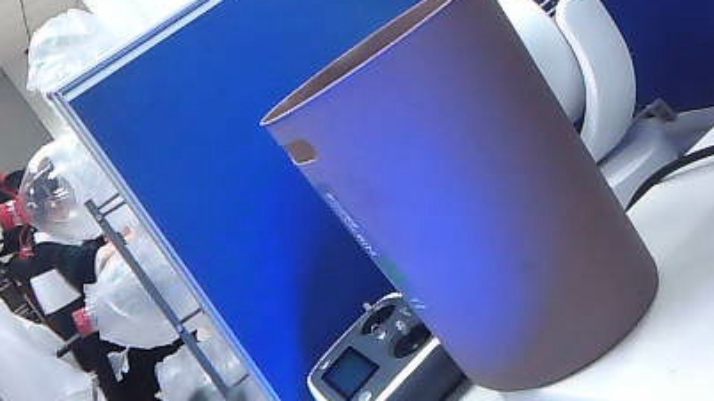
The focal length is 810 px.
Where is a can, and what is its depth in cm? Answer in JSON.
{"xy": [469, 178], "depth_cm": 52.2}
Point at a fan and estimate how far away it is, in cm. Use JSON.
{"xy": [567, 62], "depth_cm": 78.8}
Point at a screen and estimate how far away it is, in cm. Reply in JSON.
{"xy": [347, 373], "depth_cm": 78.8}
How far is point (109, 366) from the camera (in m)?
2.604
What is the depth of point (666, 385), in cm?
47.9
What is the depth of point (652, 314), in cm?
55.1
